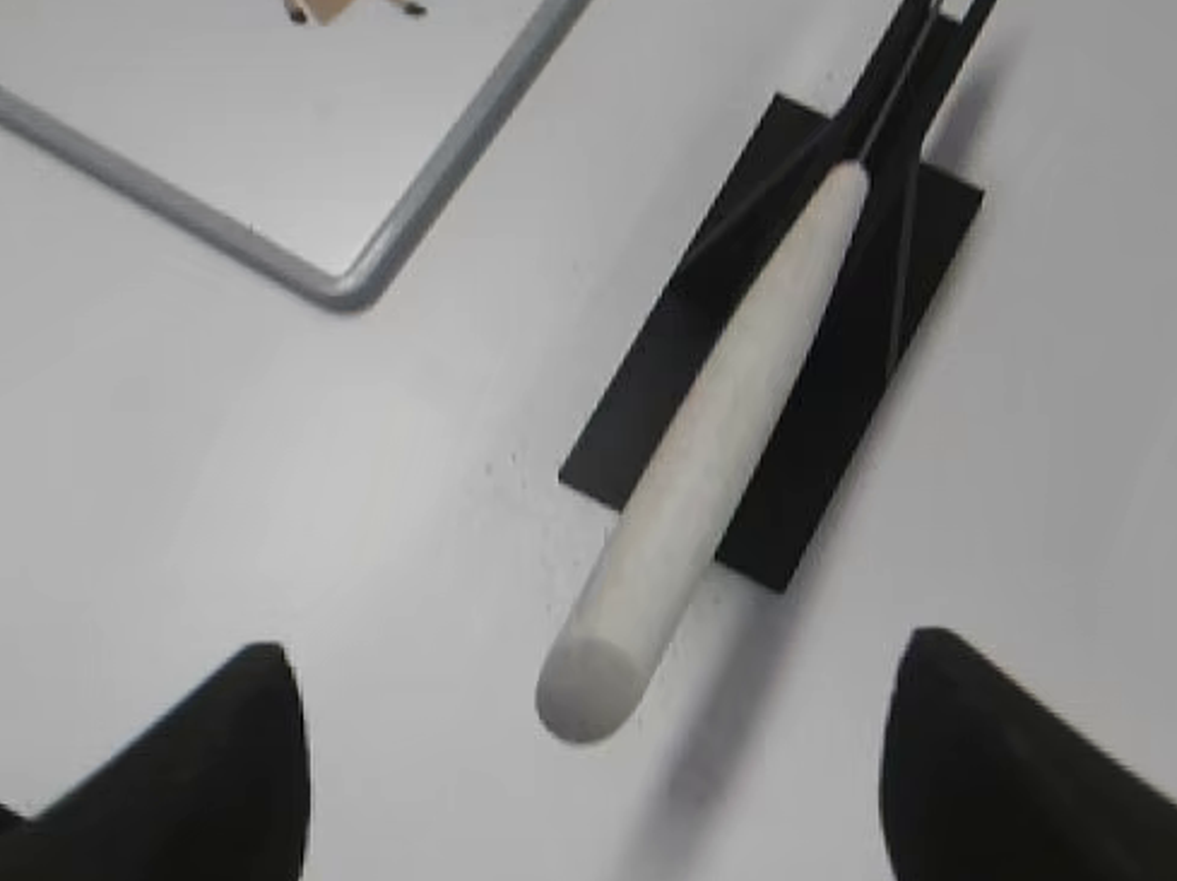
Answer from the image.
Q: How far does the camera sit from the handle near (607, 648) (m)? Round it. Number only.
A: 0.21
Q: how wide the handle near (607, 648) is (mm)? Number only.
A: 19
